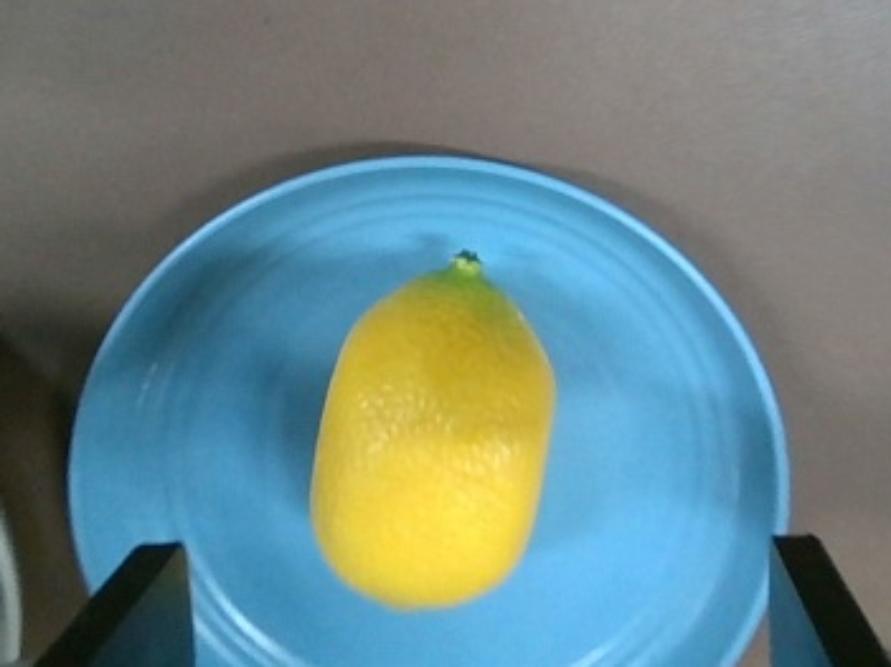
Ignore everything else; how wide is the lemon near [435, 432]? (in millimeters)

54 millimeters

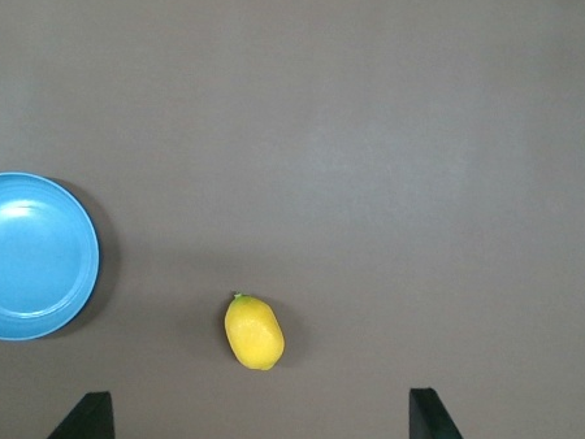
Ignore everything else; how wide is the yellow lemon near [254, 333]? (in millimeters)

61 millimeters

